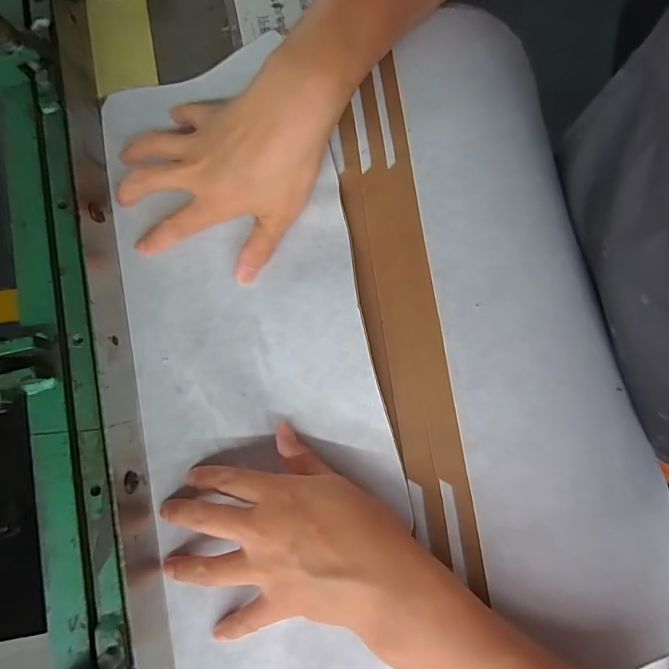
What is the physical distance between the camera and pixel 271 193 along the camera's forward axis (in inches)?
11.21

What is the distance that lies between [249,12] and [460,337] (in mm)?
315

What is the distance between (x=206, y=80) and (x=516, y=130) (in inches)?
9.26

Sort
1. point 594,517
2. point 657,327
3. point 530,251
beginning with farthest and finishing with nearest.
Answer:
point 530,251 → point 594,517 → point 657,327

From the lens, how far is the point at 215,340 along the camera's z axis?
0.320 m

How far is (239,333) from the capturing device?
12.52 inches

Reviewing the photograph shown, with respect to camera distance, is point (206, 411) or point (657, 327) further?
point (206, 411)

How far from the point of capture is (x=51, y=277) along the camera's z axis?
0.297 m

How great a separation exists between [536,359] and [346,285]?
0.127 m

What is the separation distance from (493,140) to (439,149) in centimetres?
3.8

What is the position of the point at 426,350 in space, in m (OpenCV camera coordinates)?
(0.059, 0.010, 0.277)

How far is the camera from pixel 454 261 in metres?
0.280

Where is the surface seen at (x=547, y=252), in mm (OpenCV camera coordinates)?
(142, -55, 289)

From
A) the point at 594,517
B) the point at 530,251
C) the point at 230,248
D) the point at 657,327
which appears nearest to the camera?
the point at 657,327

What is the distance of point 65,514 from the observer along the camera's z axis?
274mm

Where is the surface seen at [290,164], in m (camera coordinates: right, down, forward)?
(-0.026, -0.105, 0.275)

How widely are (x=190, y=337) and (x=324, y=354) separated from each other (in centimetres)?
10.2

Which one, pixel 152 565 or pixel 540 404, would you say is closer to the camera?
pixel 540 404

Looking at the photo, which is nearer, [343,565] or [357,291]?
[343,565]

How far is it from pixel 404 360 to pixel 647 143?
0.169 metres

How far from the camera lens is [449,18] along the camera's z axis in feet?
1.018

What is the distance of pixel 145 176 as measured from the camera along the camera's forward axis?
298mm

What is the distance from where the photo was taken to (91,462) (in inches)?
10.85
